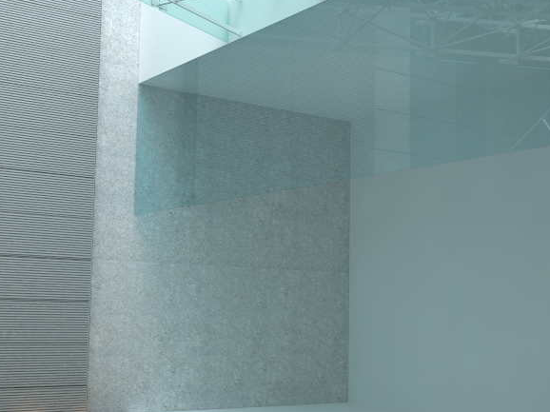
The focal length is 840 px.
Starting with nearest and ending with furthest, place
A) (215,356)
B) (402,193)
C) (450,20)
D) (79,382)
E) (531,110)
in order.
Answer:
(531,110) → (450,20) → (79,382) → (215,356) → (402,193)

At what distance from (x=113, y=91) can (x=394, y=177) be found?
2629 millimetres

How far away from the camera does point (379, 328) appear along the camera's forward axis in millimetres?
7646

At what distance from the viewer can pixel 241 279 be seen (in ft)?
23.9

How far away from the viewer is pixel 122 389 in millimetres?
6502

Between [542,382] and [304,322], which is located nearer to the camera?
[542,382]

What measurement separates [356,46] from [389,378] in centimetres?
369

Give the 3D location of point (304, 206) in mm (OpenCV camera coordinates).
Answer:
(261, 10, 7762)

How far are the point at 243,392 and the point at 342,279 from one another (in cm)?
149

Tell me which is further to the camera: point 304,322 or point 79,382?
point 304,322

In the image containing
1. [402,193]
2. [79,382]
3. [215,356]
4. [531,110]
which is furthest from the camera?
[402,193]

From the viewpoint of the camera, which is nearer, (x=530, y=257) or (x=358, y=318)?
(x=530, y=257)

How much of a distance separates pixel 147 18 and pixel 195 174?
5.17 feet

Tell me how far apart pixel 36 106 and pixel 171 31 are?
1184 mm

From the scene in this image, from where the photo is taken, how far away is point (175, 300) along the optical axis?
6.86 metres

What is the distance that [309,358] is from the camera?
7652 mm

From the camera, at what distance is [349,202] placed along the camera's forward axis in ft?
26.6

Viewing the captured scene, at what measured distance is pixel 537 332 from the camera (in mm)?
6352

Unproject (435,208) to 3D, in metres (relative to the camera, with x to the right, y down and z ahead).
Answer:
(1.34, 0.03, 7.24)

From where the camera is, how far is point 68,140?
621cm

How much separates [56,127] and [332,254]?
2966 millimetres

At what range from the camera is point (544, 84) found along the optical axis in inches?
147

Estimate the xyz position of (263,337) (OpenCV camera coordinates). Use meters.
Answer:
(-0.11, 1.15, 7.36)
